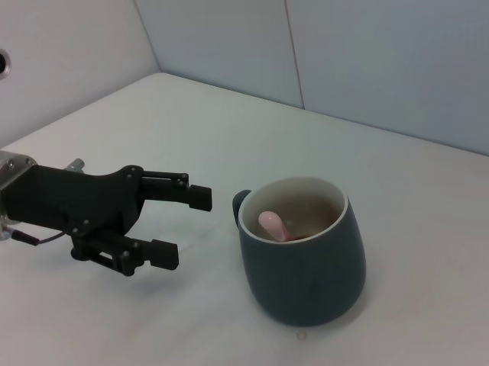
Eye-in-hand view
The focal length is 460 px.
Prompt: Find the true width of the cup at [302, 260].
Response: 8.8 centimetres.

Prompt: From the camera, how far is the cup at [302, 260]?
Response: 30.3 centimetres.

